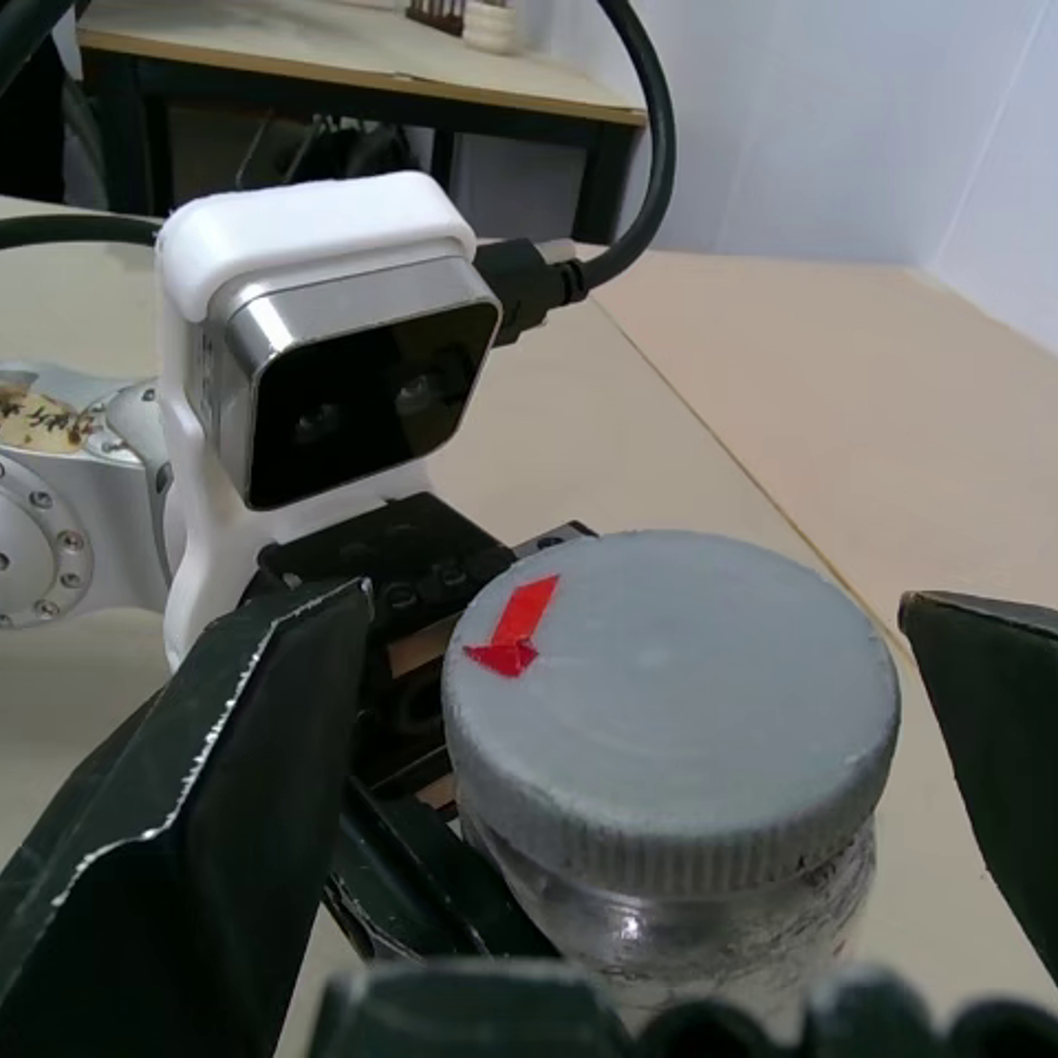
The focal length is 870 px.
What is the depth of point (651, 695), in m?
0.084
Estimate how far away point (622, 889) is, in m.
0.076
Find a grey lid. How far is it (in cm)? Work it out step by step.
Location: (691, 743)
Opposite edges: (446, 713), (898, 713)
Size in pixels = 898 - 446 = 452 px
Physical size: about 4.4 cm
Depth = focal length * physical size / size in pixels = 870 * 4.4 / 452 = 8.5 cm
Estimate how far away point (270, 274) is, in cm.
11.6
